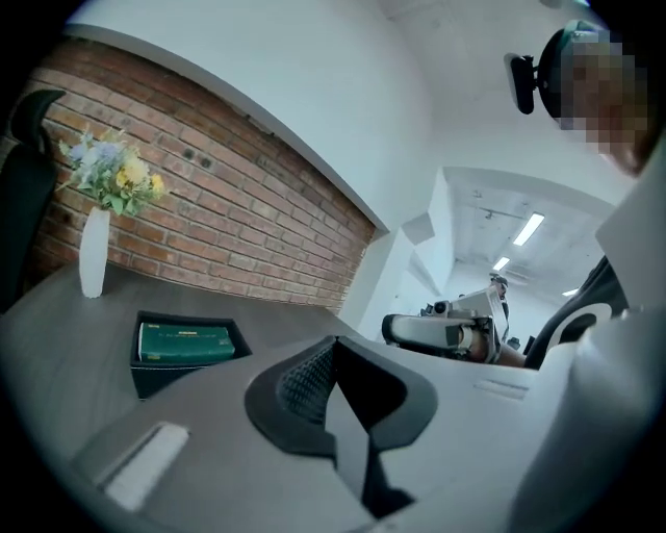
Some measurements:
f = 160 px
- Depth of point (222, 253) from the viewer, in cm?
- Approximately 52 centimeters.
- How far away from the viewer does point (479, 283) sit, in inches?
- Point (479, 283) sits about 145 inches away.
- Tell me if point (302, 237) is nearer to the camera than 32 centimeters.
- nope
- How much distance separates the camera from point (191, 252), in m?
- I'd say 0.45 meters.
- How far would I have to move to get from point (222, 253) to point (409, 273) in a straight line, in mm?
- I'd say 2058 millimeters.
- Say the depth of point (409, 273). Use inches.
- It's about 78 inches away.
